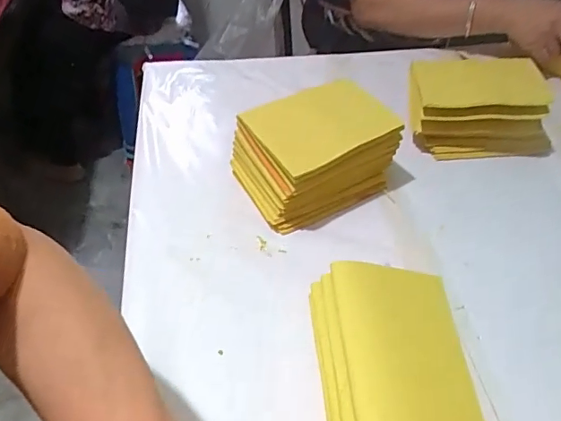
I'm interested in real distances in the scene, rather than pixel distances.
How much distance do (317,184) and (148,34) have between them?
1268mm

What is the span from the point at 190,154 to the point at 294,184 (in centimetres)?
23.5

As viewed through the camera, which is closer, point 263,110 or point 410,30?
point 263,110

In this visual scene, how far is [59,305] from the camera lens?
286mm

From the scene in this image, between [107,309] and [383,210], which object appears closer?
[107,309]

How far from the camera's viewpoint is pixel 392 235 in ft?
1.909

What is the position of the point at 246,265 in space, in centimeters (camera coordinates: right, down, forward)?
(-3.6, 6.0, 54.2)

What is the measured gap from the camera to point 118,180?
202.4 centimetres

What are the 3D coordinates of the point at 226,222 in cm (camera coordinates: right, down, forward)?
(-6.4, 1.4, 58.6)

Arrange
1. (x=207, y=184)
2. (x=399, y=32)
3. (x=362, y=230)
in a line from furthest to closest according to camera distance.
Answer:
(x=399, y=32) > (x=207, y=184) > (x=362, y=230)

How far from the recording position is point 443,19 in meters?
0.932

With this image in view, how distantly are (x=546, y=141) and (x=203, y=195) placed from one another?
18.06 inches

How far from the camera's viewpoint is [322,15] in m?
1.127

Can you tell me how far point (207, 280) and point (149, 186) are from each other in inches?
7.48

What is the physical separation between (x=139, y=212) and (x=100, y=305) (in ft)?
1.044

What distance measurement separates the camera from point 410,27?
97.4 cm

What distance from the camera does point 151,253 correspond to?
566 mm

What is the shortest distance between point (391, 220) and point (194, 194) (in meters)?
0.249

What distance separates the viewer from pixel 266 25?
4.203 ft

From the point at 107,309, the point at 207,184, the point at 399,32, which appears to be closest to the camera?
the point at 107,309

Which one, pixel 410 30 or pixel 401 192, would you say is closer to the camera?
pixel 401 192

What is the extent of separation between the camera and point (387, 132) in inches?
22.31

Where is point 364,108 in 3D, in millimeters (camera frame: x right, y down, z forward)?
(95, -115, 566)
